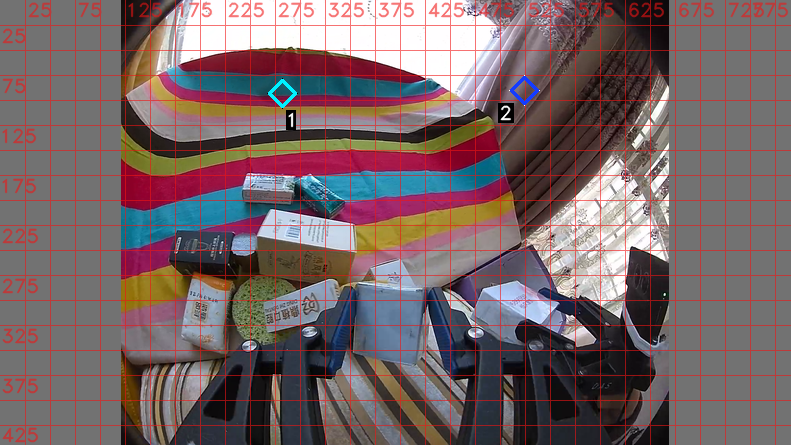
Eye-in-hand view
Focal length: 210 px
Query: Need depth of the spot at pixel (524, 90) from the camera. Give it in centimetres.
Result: 37.7
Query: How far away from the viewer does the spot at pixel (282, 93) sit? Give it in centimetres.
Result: 39.5
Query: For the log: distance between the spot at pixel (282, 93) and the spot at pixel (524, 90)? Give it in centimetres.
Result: 63.5
